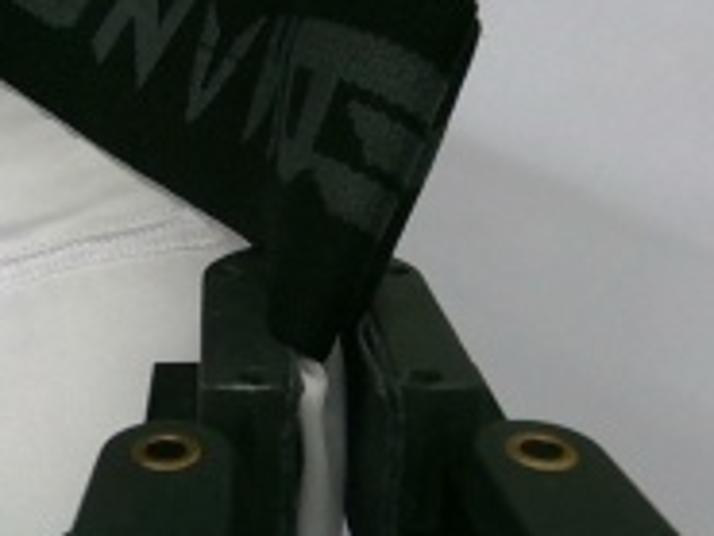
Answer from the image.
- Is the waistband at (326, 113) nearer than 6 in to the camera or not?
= yes
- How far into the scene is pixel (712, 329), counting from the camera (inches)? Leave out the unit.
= 7.7
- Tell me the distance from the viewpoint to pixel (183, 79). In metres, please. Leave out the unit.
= 0.111
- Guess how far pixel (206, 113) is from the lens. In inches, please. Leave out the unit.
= 4.3
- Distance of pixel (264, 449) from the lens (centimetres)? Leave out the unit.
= 7.5
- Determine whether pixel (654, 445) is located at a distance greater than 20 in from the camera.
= no
